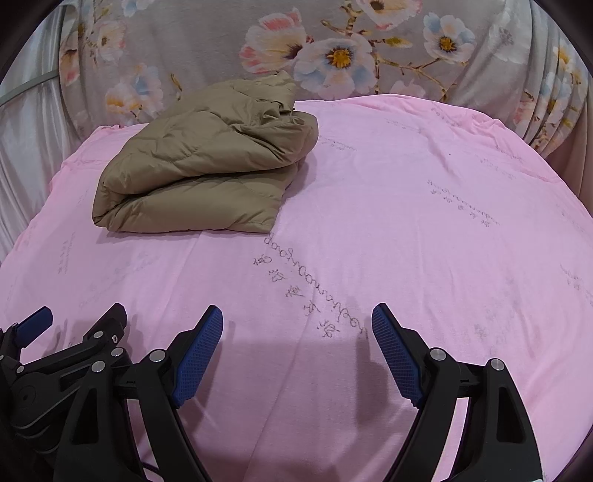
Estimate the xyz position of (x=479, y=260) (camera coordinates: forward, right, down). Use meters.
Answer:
(0.159, 0.162, 0.010)

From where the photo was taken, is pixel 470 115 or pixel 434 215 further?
pixel 470 115

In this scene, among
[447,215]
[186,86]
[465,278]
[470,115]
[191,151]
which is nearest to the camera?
[465,278]

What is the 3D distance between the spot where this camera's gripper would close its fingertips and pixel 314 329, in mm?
16

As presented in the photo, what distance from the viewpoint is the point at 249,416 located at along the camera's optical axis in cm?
9.7

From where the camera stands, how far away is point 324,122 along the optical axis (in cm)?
41.2

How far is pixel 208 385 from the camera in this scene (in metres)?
0.11

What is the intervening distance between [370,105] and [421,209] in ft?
1.45

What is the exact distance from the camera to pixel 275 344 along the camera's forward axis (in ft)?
0.42

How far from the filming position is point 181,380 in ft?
0.21

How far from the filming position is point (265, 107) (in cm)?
21.3

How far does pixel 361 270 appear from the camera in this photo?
0.16m

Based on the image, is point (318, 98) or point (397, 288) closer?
point (397, 288)

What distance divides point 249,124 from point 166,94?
0.58 metres

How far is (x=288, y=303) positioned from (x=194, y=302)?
0.07 meters

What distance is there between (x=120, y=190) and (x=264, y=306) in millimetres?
187

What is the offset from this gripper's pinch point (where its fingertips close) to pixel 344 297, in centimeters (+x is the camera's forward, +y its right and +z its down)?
(2.0, 3.0, -0.5)

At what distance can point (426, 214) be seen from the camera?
0.21 m

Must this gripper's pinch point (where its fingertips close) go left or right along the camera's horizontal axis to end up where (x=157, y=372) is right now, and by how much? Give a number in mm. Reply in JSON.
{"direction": "left", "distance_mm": 51}

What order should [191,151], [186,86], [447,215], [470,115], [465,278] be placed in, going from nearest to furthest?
[465,278] < [191,151] < [447,215] < [470,115] < [186,86]

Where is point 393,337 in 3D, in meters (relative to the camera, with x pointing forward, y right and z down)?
(0.090, 0.042, 0.039)

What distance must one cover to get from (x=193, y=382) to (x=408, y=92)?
2.394 ft

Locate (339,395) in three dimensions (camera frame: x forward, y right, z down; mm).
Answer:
(104, 22, 78)

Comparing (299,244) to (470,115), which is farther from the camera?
(470,115)

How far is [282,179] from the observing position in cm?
21.9

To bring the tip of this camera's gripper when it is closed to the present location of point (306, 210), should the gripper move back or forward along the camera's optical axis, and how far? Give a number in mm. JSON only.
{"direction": "forward", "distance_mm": 90}

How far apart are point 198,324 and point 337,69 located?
2.108 ft
